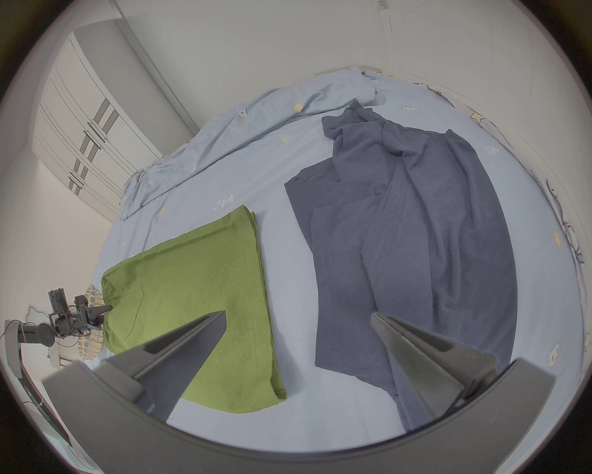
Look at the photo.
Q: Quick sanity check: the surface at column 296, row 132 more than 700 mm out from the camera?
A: no
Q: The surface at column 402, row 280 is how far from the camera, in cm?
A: 13.7 cm
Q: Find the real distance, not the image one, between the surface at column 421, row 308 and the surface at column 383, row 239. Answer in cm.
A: 8.2 cm
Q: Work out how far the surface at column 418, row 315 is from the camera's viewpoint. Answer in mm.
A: 115 mm
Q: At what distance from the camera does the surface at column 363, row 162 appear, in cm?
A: 22.6 cm
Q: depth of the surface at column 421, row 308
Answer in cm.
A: 11.7 cm
